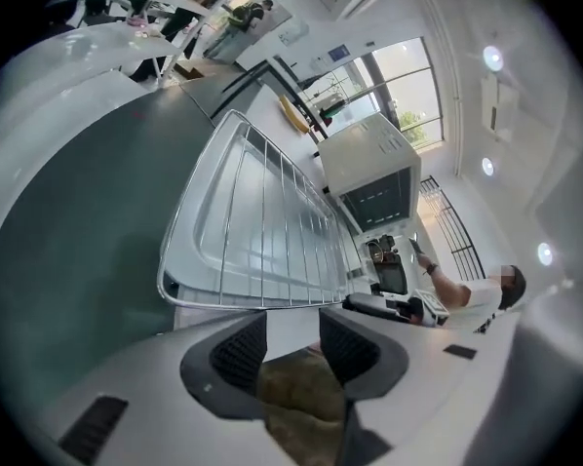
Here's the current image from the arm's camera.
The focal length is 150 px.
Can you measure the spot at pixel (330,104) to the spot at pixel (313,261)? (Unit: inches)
175.9 in
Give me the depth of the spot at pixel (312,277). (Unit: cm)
22.5 cm
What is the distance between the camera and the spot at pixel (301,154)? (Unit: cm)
38.6 cm
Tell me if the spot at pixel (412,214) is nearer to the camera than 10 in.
nope
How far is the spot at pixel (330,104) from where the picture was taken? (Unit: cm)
303.6 cm
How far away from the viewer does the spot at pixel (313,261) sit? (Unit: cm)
24.3 cm
